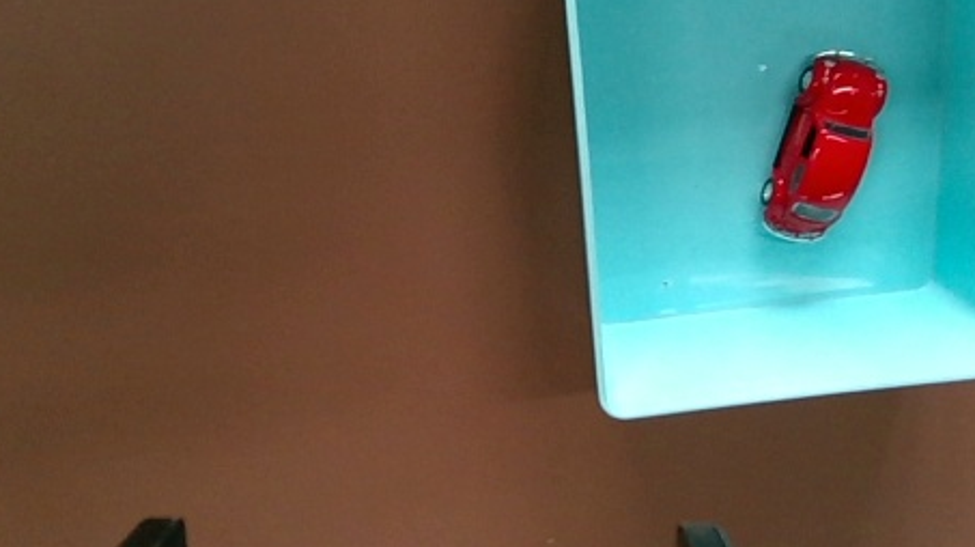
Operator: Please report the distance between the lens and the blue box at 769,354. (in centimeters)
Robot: It's 47.9 centimeters away.
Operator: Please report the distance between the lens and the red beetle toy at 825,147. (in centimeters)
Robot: It's 46.2 centimeters away.
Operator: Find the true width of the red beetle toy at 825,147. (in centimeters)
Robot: 4.8 centimeters
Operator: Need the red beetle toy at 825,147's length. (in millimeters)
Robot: It measures roughly 108 millimeters.
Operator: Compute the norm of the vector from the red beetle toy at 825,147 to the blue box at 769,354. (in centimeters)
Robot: Best guess: 12.1 centimeters.
